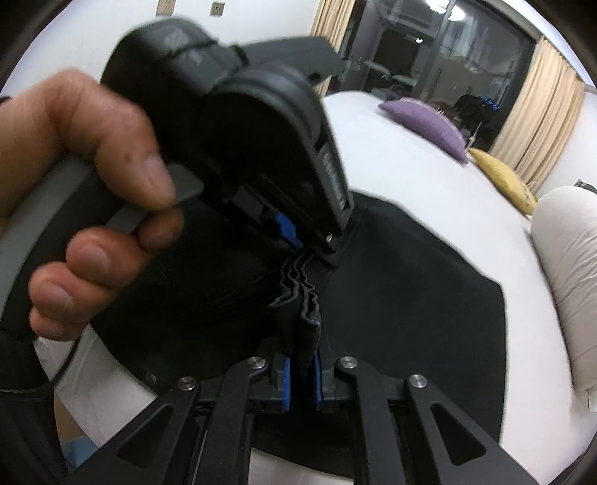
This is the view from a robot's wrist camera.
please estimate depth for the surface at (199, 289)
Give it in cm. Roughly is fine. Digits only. 16
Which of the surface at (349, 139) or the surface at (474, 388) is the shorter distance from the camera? surface at (474, 388)
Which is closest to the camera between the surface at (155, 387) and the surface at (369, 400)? surface at (369, 400)
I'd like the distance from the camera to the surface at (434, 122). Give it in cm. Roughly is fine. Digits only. 69
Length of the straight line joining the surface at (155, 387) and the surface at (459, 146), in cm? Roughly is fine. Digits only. 110
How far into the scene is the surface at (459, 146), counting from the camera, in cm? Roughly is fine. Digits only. 69
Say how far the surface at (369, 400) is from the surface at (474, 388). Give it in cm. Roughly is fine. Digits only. 17
